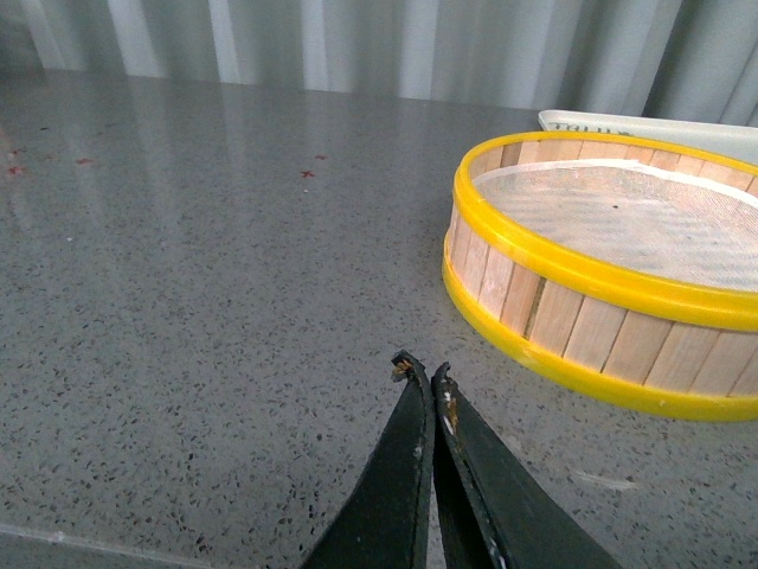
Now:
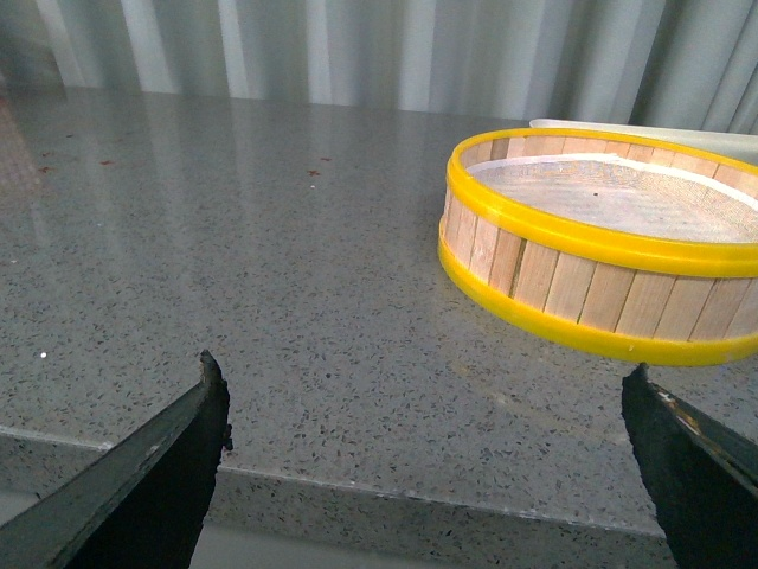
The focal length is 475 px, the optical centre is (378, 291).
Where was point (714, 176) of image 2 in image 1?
[748, 189]
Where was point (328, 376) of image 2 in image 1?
[319, 438]
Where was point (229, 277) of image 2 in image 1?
[210, 307]
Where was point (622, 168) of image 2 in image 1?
[644, 176]
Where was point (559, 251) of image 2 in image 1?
[584, 295]
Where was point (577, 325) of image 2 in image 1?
[601, 375]
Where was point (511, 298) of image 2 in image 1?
[525, 339]
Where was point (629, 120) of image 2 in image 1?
[645, 105]
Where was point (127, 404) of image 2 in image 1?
[85, 479]
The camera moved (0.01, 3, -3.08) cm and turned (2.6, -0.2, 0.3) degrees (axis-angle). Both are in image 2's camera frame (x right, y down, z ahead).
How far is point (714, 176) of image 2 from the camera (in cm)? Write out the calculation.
Same point in image 1: (748, 189)
Lens distortion: small
Corrected for the turn = (748, 189) rotated by (-2.6, 0.2, -0.3) degrees = (747, 209)
Parallax in x = 747 - 714 = 33 px
Pixels from centre = 747 - 378 = 369 px
Depth = (focal length · move right - pixels from centre · move ahead) / parallax = (475 · 0.01 - 369 · (-3.08)) / 33 = (4.75 - (-1136.52)) / 33 = 1141.27 / 33 = 34.6 cm
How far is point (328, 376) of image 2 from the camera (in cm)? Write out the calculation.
Same point in image 1: (319, 438)
Lens distortion: small
Corrected for the turn = (319, 438) rotated by (-2.6, 0.2, -0.3) degrees = (321, 462)
Parallax in y = 462 - 376 = 86 px
Pixels from centre = 462 - 291 = 171 px
Depth = (focal length · move down - pixels from centre · move ahead) / parallax = (475 · 3 - 171 · (-3.08)) / 86 = (1425 - (-526.68)) / 86 = 1951.68 / 86 = 22.7 cm
